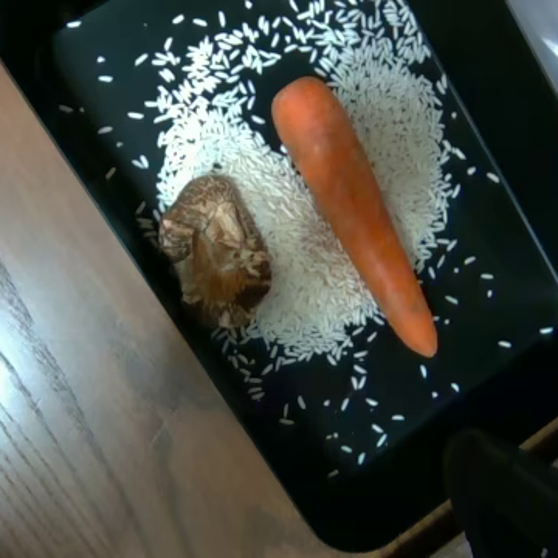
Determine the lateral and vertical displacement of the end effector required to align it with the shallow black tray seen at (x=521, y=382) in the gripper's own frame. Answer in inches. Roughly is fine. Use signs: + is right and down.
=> +6, +3
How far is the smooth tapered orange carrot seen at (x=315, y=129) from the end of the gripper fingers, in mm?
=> 156
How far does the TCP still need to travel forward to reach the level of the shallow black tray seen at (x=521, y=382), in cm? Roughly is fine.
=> 13
